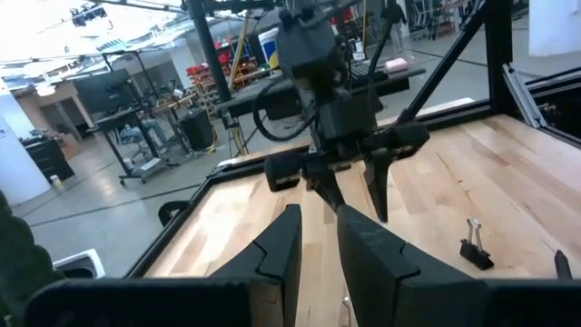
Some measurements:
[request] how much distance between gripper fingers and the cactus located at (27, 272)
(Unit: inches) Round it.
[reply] Right now, the cactus located at (27, 272) is 11 inches from the gripper tips.
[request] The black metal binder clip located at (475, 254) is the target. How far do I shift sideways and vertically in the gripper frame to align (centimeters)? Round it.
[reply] The alignment correction needed for the black metal binder clip located at (475, 254) in the gripper frame is 19 centimeters to the right and 14 centimeters down.
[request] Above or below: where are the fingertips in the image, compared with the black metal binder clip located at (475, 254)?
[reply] In the image, the fingertips are above the black metal binder clip located at (475, 254).
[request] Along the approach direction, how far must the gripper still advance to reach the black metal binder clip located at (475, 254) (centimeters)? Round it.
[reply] Depth-wise, along the approach, the black metal binder clip located at (475, 254) lies in front of the fingers by 17 centimeters.
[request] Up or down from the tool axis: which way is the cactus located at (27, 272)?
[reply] In the gripper frame, pointing straight at the cactus located at (27, 272) requires the gripper to move down.
